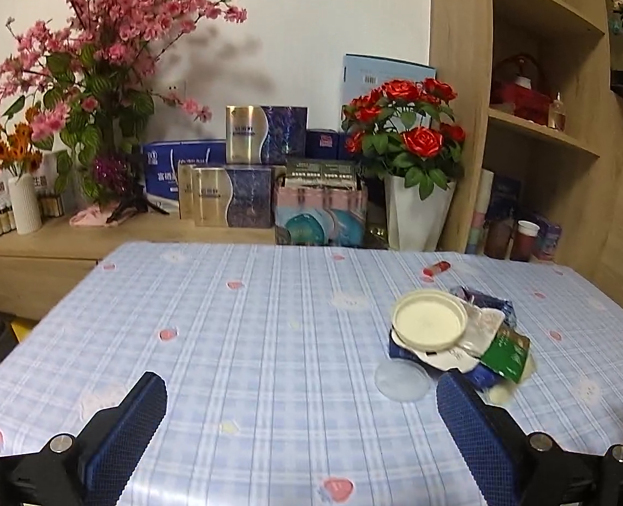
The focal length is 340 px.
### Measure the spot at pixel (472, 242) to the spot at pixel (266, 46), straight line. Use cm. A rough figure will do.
83

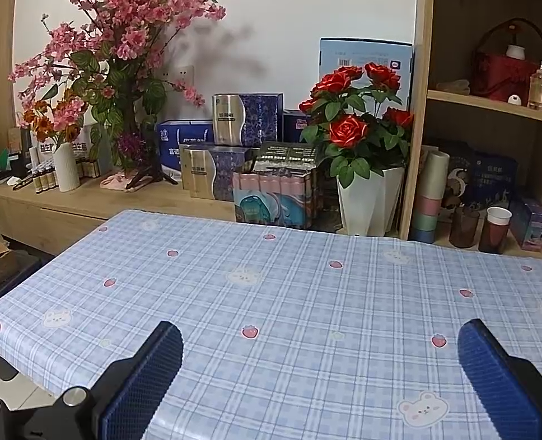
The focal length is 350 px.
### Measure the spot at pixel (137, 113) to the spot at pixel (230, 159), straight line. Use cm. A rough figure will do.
54

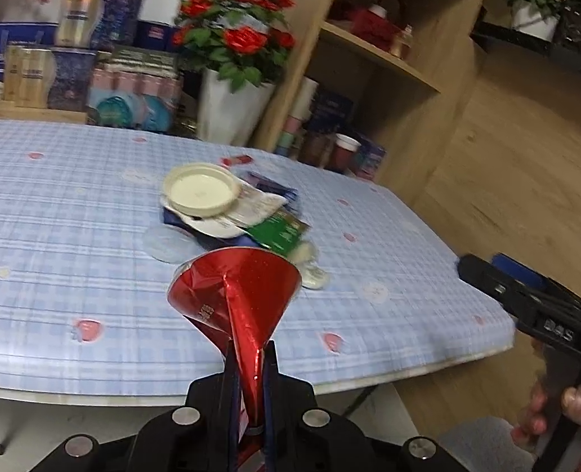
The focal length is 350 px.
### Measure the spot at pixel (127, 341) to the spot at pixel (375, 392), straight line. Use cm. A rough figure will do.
92

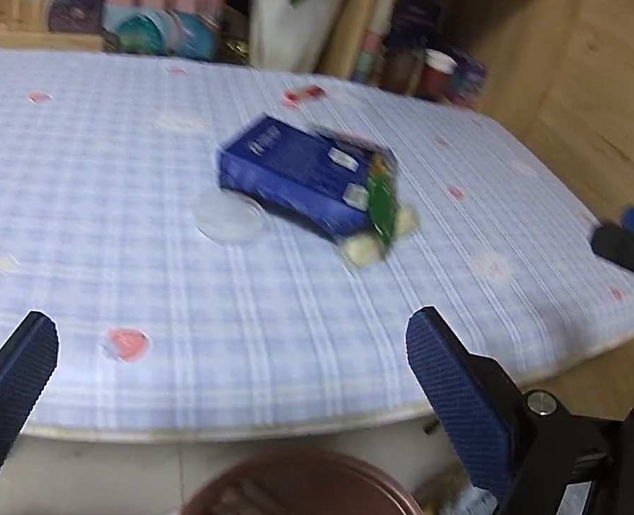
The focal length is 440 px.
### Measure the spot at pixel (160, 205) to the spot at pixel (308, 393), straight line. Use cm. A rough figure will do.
21

